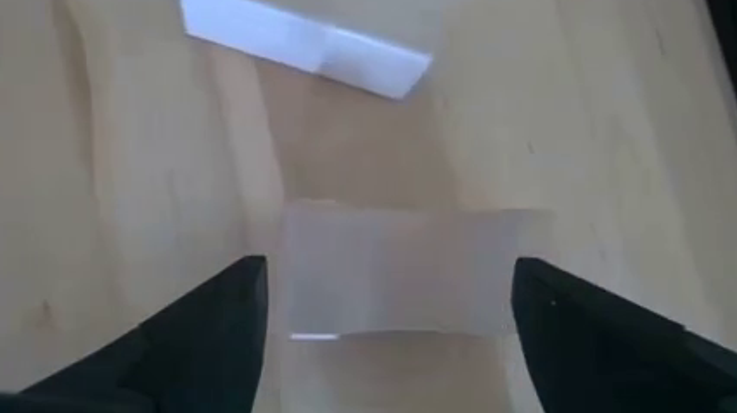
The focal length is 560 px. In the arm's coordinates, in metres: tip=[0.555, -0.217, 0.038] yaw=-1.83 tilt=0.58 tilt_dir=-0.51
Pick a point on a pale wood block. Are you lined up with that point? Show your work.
Pale wood block: pixel (390, 272)
Going straight down, the gripper lands at: (349, 297)
Offset right in the picture ≈ 0.012 m
Offset up in the picture ≈ 0.007 m
Picture right, in the arm's axes = (cos(yaw), sin(yaw)) = (cos(-1.83), sin(-1.83)) = (-0.256, -0.967)
Picture up, in the arm's axes = (-sin(yaw), cos(yaw)) = (0.967, -0.256)
Move = offset right * picture right + offset up * picture up = 0.012 * (-0.256, -0.967) + 0.007 * (0.967, -0.256) = (0.004, -0.013) m
Target = tip + move = (0.555, -0.217) + (0.004, -0.013) = (0.559, -0.230) m
Length of the move = sqrt(0.004^2 + (-0.013)^2) = 0.014 m
Lined up (within 0.02 m)? 0.014 < 0.02, so yes
